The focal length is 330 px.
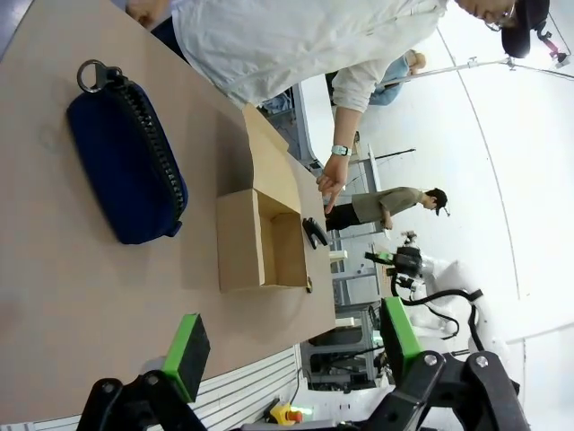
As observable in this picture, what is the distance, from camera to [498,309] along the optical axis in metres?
3.374

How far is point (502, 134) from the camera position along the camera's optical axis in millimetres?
3696

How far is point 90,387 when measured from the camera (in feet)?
0.958

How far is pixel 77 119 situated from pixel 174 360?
35.0 centimetres

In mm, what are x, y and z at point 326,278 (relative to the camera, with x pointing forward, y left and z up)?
(1196, -143, -219)

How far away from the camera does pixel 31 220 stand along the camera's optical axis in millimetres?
273

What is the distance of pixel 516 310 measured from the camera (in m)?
3.253

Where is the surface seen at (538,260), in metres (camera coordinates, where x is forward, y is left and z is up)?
(3.230, -3.173, -0.514)

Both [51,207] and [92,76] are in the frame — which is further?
[92,76]

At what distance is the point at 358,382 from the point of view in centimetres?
245.1

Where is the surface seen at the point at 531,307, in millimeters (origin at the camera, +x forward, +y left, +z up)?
(3163, -3052, -1093)

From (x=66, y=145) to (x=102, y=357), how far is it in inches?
10.30

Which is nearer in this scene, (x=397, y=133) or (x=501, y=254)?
(x=501, y=254)

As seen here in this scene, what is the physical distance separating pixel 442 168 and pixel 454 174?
18.4cm

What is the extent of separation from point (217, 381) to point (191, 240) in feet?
1.260

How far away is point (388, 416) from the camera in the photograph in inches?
2.99

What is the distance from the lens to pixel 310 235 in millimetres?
1090

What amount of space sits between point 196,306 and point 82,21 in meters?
0.487

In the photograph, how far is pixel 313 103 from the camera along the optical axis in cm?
150.1

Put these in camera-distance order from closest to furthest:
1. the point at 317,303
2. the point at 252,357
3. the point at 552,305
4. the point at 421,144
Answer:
the point at 252,357
the point at 317,303
the point at 552,305
the point at 421,144

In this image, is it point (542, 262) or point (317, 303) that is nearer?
point (317, 303)

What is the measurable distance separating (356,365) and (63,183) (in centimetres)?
270.9

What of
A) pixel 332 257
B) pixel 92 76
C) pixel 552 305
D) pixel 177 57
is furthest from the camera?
pixel 552 305
